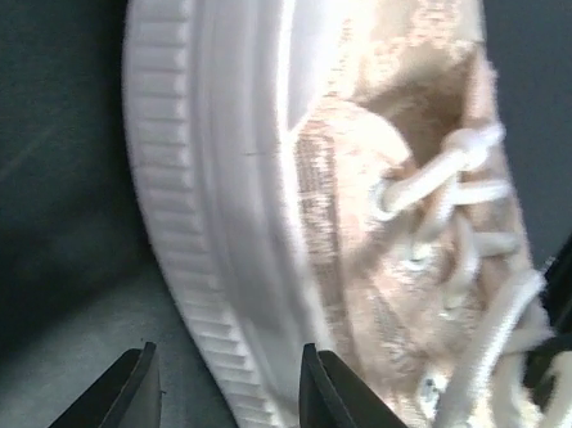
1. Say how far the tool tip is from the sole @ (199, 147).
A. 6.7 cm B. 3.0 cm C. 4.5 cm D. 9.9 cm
C.
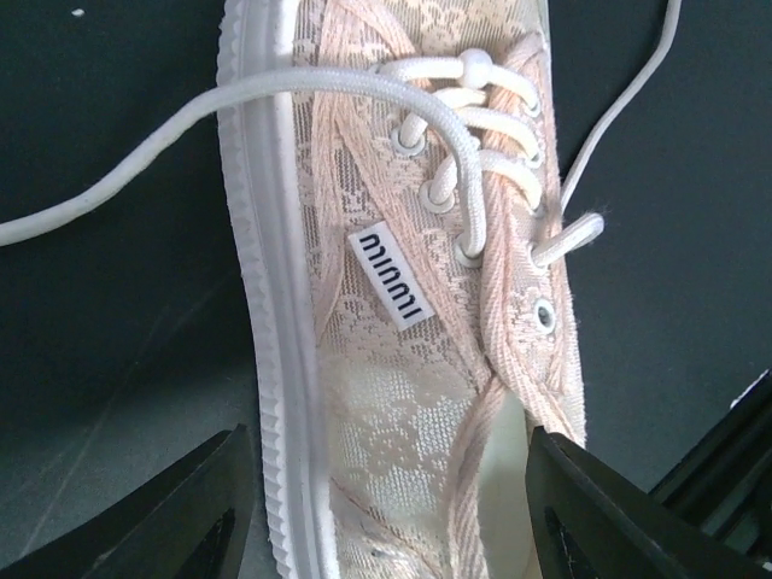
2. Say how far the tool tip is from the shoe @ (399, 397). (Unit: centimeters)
1.5 cm
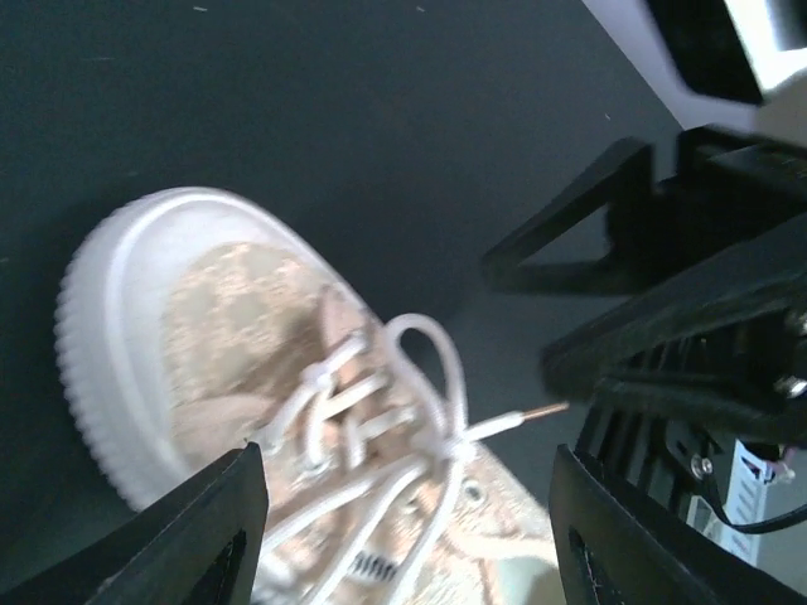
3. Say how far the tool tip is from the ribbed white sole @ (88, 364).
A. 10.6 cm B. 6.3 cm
A.
